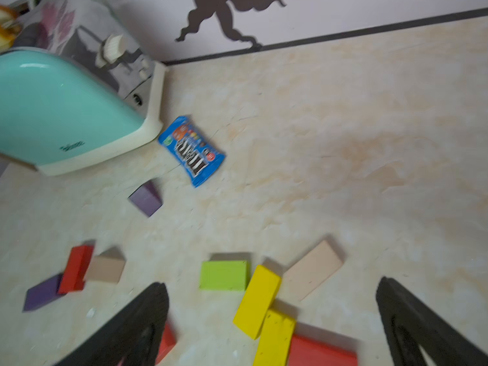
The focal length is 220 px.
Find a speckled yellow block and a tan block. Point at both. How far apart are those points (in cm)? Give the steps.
Speckled yellow block: at (263, 288), depth ≈ 24.0 cm
Tan block: at (321, 261), depth ≈ 23.5 cm
Offset in the image plane ≈ 7.0 cm
Depth offset = 24.0 - 23.5 = 0.5 cm
Distance = √(offset in the image plane² + depth offset²) = √(7.0² + 0.5²) = 7.0 cm
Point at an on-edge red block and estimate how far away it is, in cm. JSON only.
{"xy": [167, 344], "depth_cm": 24.8}
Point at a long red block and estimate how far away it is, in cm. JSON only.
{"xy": [72, 283], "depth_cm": 31.5}
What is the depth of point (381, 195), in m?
0.258
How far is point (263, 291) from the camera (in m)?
0.239
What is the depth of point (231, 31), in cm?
45.0
